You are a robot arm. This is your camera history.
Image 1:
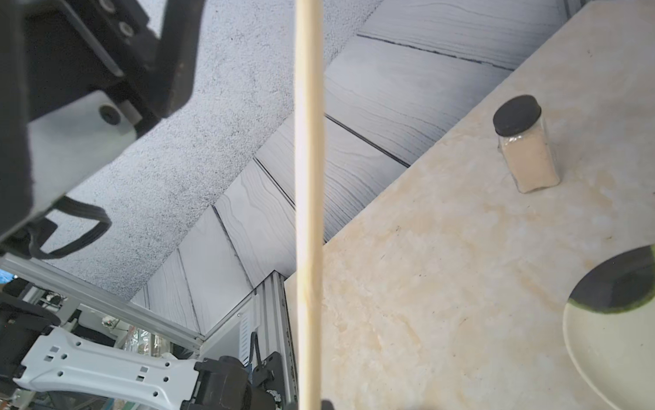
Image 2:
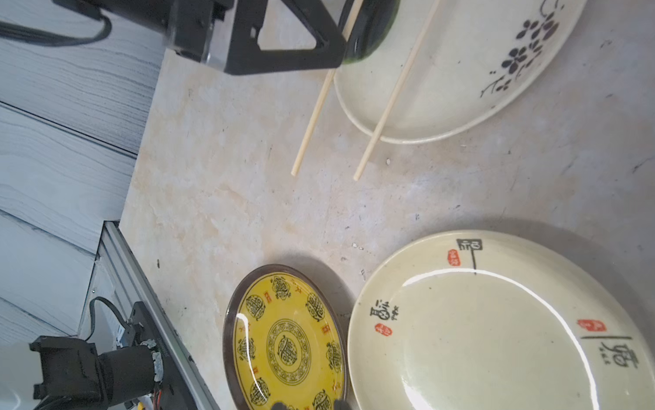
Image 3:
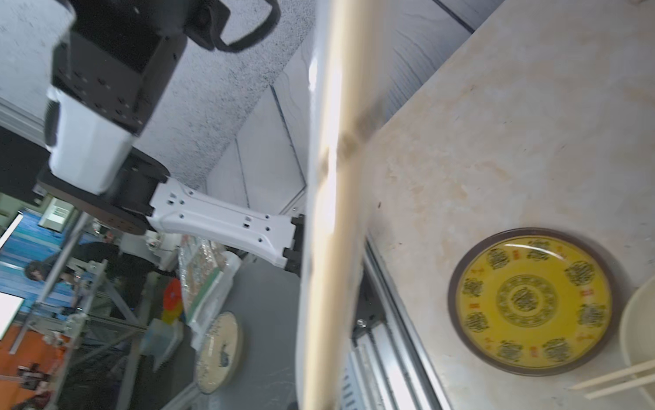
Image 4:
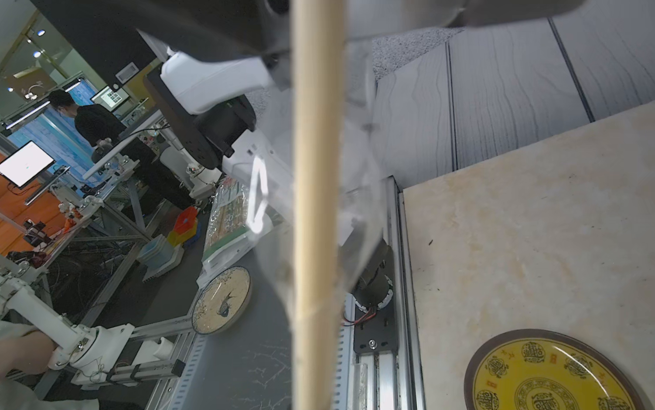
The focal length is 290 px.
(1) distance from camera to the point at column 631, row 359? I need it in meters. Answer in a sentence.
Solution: In this image, the depth of the point at column 631, row 359 is roughly 0.309 m.
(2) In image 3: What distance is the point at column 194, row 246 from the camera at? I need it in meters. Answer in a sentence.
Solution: Measured from the camera, the point at column 194, row 246 is 0.790 m away.
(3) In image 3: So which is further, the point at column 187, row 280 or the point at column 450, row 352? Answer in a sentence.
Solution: As for the point at column 187, row 280 and the point at column 450, row 352, the farther away is the point at column 187, row 280.
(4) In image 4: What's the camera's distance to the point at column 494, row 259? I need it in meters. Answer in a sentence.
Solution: The image puts the point at column 494, row 259 at a depth of 0.454 m.
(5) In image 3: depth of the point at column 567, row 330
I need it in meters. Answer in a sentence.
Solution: From the lens, the point at column 567, row 330 is about 0.287 m away.
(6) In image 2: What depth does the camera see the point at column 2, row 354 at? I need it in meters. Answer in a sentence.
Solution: The estimated depth of the point at column 2, row 354 from the camera is 0.254 m.
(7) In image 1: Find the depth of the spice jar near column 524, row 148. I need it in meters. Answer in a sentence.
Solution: The z-distance from the camera to the spice jar near column 524, row 148 is 0.344 m.
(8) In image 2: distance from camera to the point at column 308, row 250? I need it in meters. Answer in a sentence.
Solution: The camera is separated from the point at column 308, row 250 by 0.262 m.
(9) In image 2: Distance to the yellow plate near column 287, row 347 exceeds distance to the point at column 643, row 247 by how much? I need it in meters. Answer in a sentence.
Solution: The depth of the yellow plate near column 287, row 347 exceeds that of the point at column 643, row 247 by 0.109 m.
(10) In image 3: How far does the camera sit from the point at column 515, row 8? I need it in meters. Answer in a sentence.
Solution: The camera depth at the point at column 515, row 8 is 0.533 m.
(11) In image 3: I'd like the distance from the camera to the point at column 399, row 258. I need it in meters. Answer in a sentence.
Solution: Along the camera's viewing axis, the point at column 399, row 258 is 0.459 m out.
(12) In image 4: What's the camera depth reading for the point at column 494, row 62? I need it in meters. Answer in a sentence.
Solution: The camera sees the point at column 494, row 62 at a depth of 0.548 m.
